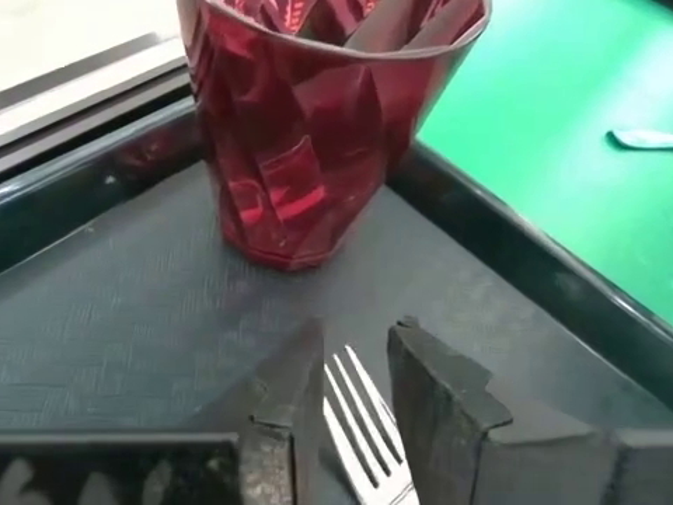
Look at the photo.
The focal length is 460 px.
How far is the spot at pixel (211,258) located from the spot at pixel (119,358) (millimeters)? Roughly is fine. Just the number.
56
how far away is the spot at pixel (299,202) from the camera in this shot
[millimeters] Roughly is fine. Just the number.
162
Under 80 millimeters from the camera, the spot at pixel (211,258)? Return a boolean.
False
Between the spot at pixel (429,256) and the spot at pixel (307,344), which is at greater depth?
spot at pixel (429,256)
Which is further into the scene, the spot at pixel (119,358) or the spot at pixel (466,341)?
spot at pixel (466,341)
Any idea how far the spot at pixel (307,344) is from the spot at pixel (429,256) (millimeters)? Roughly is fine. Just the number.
152
